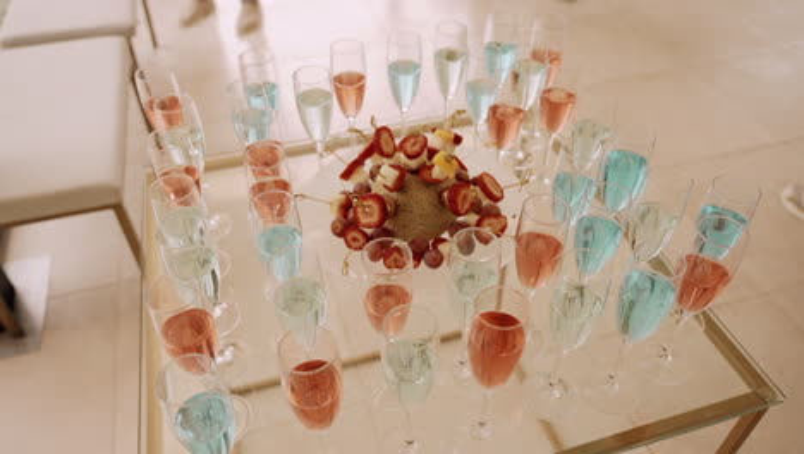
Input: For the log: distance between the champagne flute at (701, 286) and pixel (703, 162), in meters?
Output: 1.064 meters
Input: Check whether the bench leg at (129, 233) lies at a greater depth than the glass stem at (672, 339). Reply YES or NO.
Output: YES
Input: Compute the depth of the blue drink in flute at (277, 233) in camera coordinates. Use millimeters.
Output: 1224 millimeters
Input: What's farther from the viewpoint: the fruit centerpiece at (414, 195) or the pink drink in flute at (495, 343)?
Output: the fruit centerpiece
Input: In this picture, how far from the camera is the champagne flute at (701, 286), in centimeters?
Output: 111.2 centimeters
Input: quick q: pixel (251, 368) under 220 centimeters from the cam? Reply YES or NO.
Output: YES
